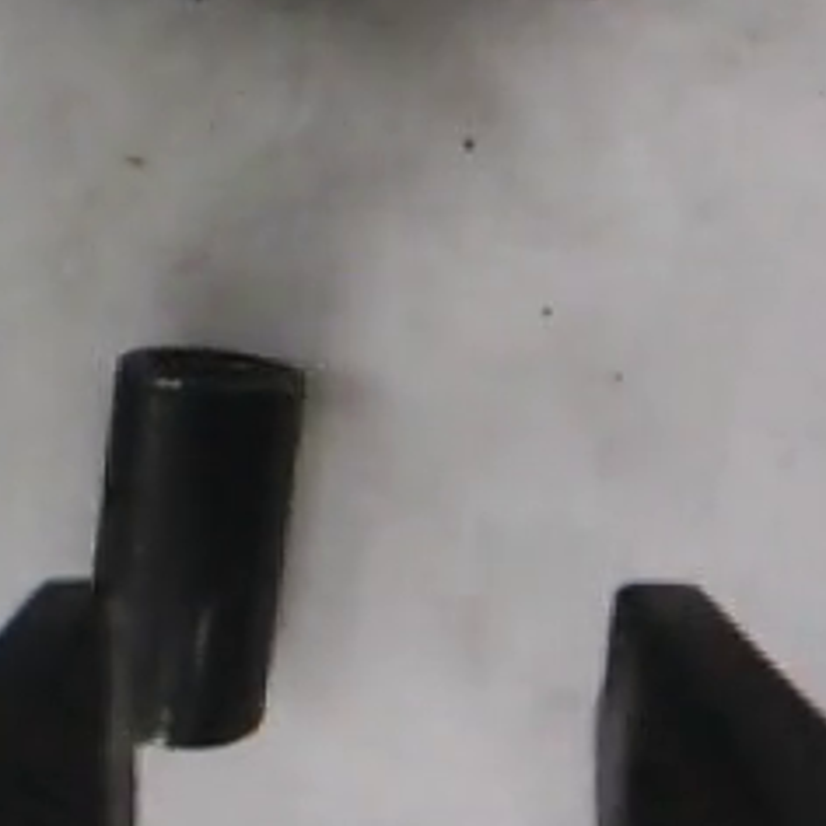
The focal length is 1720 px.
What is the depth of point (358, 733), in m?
0.172
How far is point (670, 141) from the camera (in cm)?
16.6
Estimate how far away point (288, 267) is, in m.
0.168
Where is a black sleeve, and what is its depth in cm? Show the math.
Location: (190, 544)
Endpoints: (170, 747), (214, 351)
Apparent size = sqrt((214 - 170)^2 + (747 - 351)^2) = 398 px
True size: about 3.6 cm
Depth = focal length * true size / apparent size = 1720 * 3.6 / 398 = 15.6 cm
